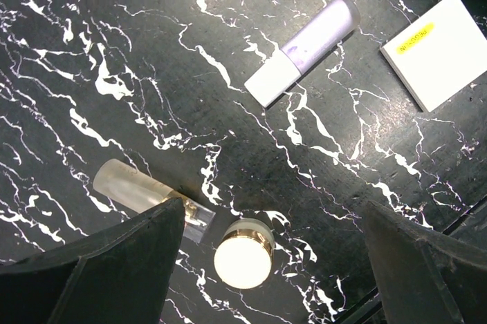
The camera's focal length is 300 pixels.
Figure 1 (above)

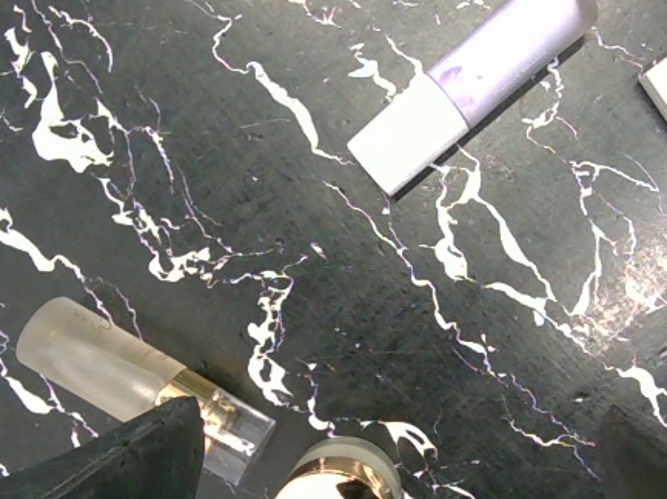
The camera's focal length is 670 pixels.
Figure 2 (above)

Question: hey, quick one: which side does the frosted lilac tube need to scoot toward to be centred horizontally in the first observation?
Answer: left

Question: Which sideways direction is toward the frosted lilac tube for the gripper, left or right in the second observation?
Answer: right

